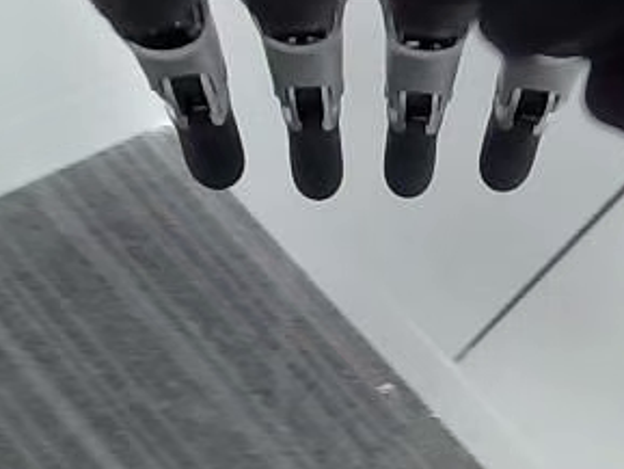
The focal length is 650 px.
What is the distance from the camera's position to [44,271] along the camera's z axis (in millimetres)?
704

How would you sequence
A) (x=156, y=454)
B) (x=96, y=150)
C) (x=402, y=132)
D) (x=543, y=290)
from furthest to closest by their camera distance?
1. (x=96, y=150)
2. (x=156, y=454)
3. (x=543, y=290)
4. (x=402, y=132)

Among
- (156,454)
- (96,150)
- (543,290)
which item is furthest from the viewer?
(96,150)

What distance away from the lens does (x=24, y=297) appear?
69.0 cm

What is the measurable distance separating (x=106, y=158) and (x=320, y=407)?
1.174ft

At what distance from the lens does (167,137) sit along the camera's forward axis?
0.794 metres

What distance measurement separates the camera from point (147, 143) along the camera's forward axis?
2.583 feet

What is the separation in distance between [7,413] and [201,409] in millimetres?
166

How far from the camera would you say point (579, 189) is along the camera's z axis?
355 millimetres

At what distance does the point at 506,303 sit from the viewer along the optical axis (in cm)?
47.0

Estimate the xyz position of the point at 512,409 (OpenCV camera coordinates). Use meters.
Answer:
(0.174, 0.151, 0.546)

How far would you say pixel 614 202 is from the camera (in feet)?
1.112

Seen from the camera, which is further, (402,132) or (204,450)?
(204,450)

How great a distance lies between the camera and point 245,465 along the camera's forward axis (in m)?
0.646

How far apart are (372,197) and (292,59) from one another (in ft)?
1.374

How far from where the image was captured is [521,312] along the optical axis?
1.512ft

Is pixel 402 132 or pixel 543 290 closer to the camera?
pixel 402 132

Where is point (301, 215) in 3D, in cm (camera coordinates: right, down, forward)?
(-1.0, -2.1, 67.9)

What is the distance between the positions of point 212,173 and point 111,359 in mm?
554

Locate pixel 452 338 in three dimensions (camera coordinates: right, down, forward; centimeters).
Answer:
(12.4, 9.1, 56.7)

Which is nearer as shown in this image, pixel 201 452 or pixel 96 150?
pixel 201 452

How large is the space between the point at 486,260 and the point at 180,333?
14.04 inches

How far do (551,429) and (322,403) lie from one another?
25.3 cm
